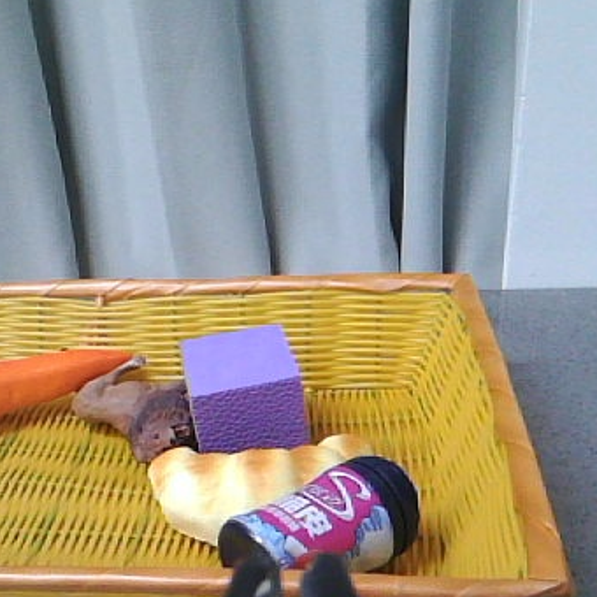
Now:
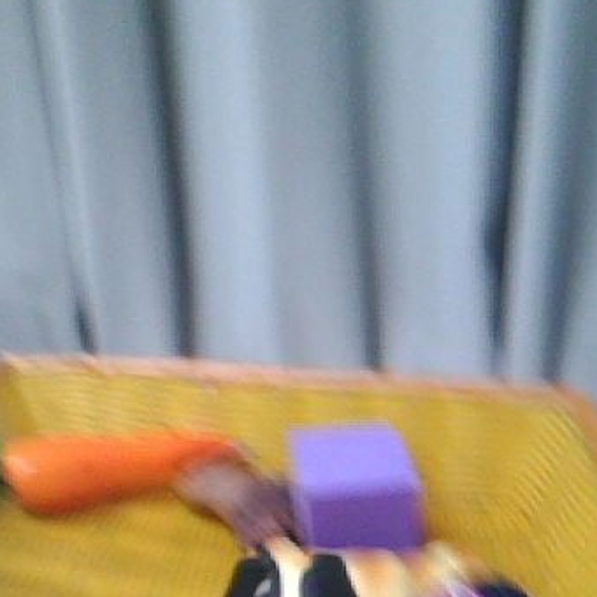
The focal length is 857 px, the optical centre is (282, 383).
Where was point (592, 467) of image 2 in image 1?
[469, 346]
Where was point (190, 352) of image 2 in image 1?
[88, 272]
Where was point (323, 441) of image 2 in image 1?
[211, 346]
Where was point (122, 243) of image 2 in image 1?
[0, 163]
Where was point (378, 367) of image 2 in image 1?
[279, 273]
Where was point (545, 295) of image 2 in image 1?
[434, 185]
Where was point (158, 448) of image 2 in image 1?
[49, 369]
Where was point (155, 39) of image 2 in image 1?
out of view
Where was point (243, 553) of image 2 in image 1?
[141, 464]
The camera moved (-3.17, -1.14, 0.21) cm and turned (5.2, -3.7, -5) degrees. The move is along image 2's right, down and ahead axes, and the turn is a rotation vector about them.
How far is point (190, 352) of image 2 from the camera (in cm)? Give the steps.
Same point in image 1: (88, 272)
Lens distortion: small
With the camera's turn undone = (88, 272) rotated by (-5.2, 3.7, 5) degrees = (154, 337)
Parallax in x = 154 - 190 = -36 px
Pixels from centre = 154 - 282 = -128 px
Depth = (focal length * move right - pixels from centre * move ahead) / parallax = (857 * (-3.17) - (-128) * 0.21) / (-36) = (-2716.69 - (-26.88)) / (-36) = -2689.81 / (-36) = 74.7 cm
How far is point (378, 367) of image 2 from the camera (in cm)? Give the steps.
Same point in image 1: (279, 273)
Lens distortion: small
With the camera's turn undone = (279, 273) rotated by (-5.2, 3.7, 5) degrees = (340, 354)
Parallax in x = 340 - 378 = -38 px
Pixels from centre = 340 - 282 = 58 px
Depth = (focal length * move right - pixels from centre * move ahead) / parallax = (857 * (-3.17) - 58 * 0.21) / (-38) = (-2716.69 - 12.18) / (-38) = -2728.87 / (-38) = 71.8 cm
